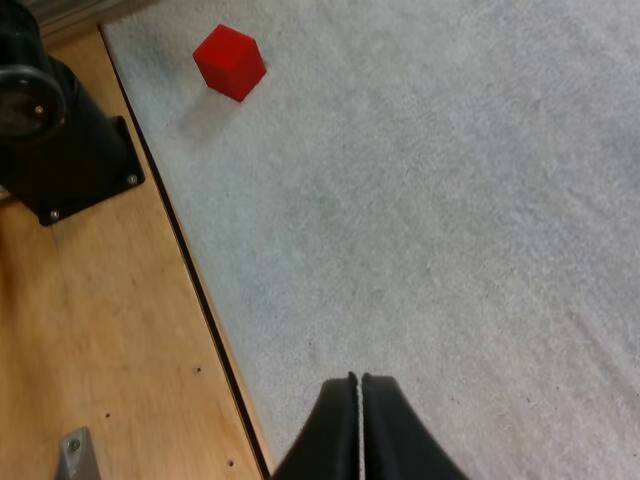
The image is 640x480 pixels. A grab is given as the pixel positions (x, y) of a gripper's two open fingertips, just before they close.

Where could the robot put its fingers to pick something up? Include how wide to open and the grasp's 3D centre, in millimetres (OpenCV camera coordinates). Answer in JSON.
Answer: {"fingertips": [[221, 99], [264, 54]], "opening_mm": 59, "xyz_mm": [-74, -152, 539]}

